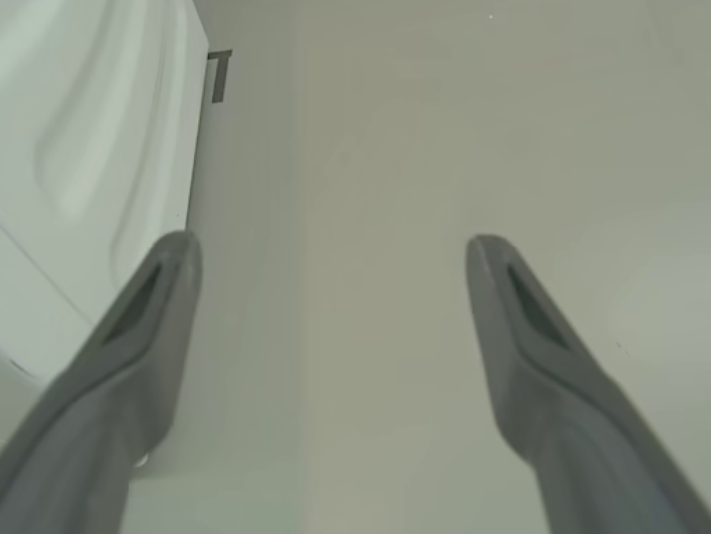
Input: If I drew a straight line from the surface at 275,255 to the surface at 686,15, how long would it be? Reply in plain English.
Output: distance from the surface at 275,255 to the surface at 686,15 is roughly 43.6cm
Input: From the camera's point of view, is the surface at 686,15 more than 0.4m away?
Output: yes
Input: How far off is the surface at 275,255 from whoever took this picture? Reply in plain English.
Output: Looking through the camera, the surface at 275,255 is about 53.5cm away.
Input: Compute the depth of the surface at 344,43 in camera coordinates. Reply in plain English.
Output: In camera coordinates, the surface at 344,43 has a depth of 66.7cm.
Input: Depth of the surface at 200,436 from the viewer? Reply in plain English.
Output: From the lens, the surface at 200,436 is about 46.3cm away.
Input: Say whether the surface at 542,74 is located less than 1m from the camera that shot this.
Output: yes
